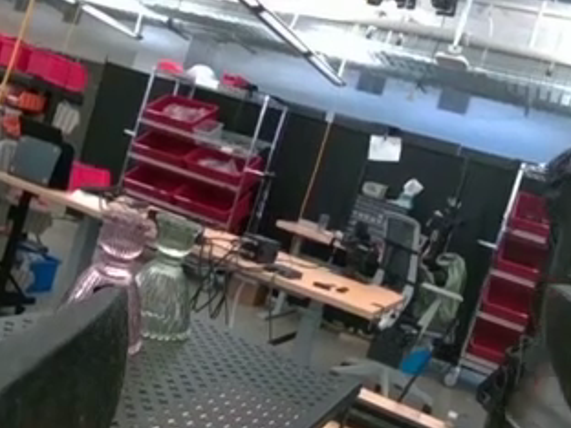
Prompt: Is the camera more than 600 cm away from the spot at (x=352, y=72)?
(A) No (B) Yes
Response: (A) No

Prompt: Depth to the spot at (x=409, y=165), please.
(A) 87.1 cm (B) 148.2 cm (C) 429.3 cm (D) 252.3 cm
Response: (C) 429.3 cm

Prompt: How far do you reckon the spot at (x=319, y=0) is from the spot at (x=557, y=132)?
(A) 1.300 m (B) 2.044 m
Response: (B) 2.044 m

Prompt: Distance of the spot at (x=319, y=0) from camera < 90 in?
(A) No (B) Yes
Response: (A) No

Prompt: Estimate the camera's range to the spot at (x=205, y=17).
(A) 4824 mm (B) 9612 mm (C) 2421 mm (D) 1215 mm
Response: (A) 4824 mm

